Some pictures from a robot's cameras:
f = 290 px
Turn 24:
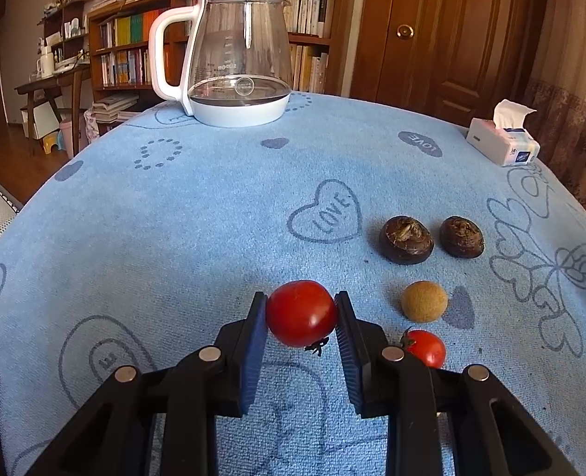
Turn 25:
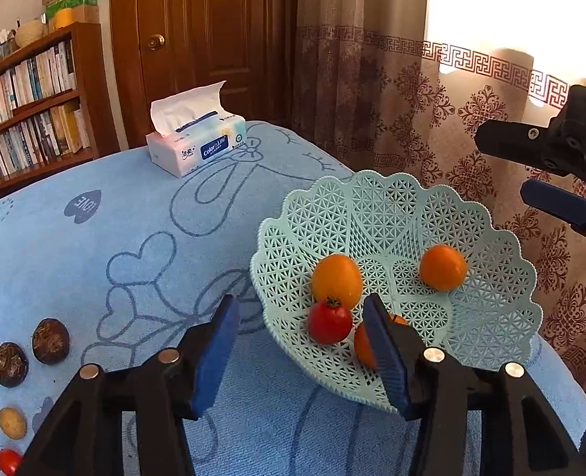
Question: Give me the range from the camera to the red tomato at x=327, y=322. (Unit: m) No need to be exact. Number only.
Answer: 0.17

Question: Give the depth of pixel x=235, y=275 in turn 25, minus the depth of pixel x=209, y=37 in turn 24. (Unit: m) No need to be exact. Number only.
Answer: -0.05

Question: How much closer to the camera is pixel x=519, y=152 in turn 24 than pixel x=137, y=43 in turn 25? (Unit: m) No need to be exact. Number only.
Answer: 0.51

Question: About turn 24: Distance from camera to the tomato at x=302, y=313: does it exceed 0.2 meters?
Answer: nope

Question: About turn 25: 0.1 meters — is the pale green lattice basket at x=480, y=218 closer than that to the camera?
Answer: nope

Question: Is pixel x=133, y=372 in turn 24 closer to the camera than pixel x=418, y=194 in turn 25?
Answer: yep

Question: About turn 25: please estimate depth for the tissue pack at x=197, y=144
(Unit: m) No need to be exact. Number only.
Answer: 0.35

